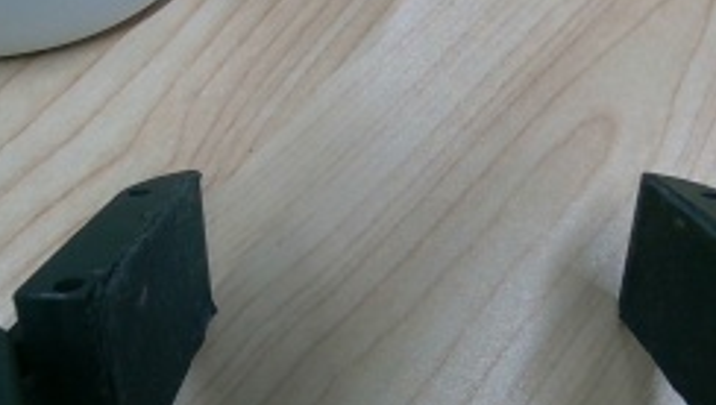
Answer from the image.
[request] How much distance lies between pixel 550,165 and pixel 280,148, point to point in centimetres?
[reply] 5.0 centimeters.
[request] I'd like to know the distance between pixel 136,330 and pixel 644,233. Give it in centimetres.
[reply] 6.8 centimeters.
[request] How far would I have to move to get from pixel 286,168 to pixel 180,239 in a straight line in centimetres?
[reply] 3.5 centimeters.
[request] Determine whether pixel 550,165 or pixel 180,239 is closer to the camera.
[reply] Pixel 180,239.
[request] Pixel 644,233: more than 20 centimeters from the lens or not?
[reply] No.
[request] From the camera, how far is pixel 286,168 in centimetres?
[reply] 11.6 centimeters.
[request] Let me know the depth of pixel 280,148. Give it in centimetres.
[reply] 11.8 centimeters.
